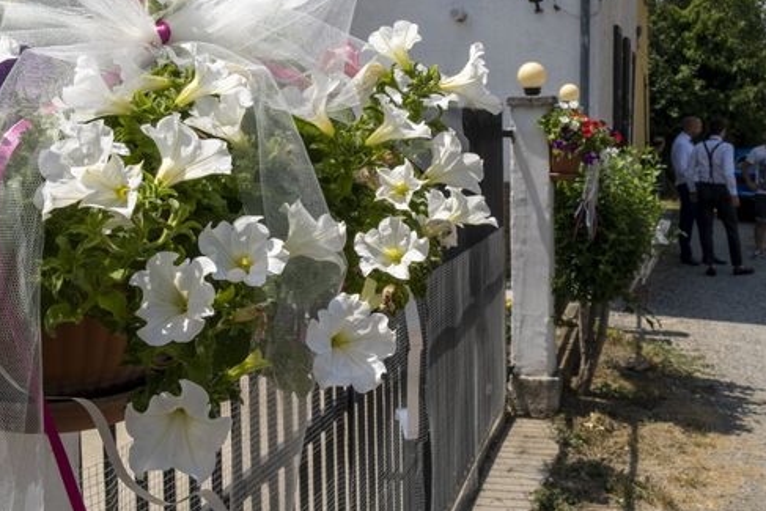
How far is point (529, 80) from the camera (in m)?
5.76
